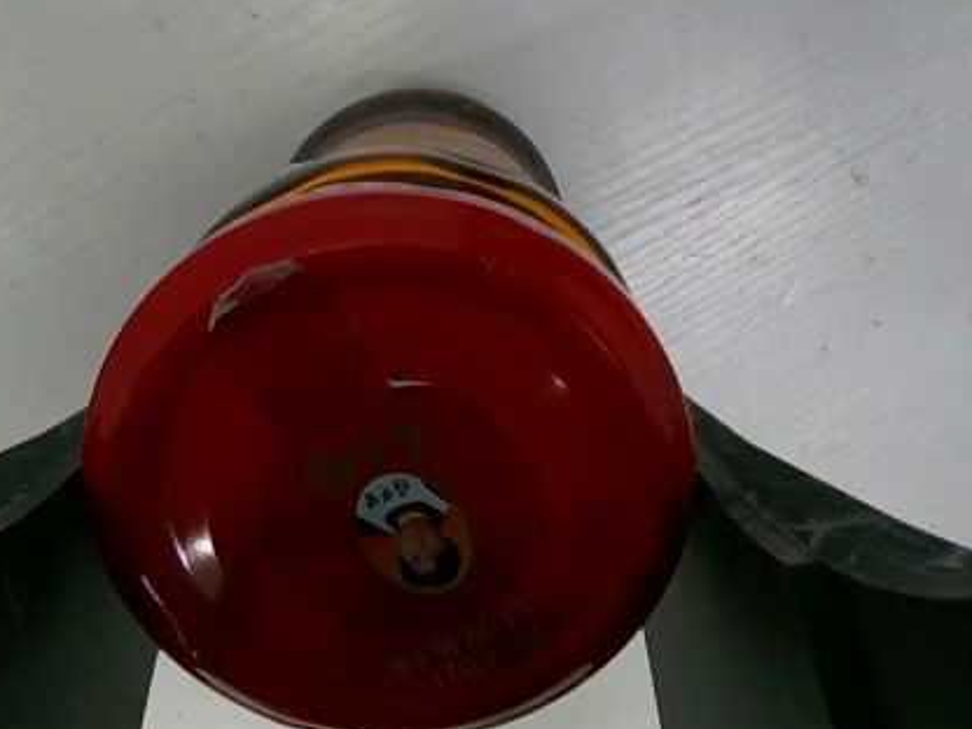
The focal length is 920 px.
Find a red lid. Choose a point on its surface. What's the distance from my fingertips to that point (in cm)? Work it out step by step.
Where the fingertips would meet: pixel (407, 387), depth: about 14.9 cm
Red lid: pixel (393, 461), depth: about 9.9 cm
Ahead = object depth - fingertip depth = 9.9 - 14.9 = -5.0 cm
Right of the fingertips: about 0.0 cm
Down from the fingertips: about 0.2 cm
Straight-line distance = sqrt(ahead^2 + right^2 + down^2) = sqrt((-5.0)^2 + 0.0^2 + 0.2^2) = 5.0 cm
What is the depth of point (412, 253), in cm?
9.2
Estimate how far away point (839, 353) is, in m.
0.234
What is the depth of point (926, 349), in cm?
23.3
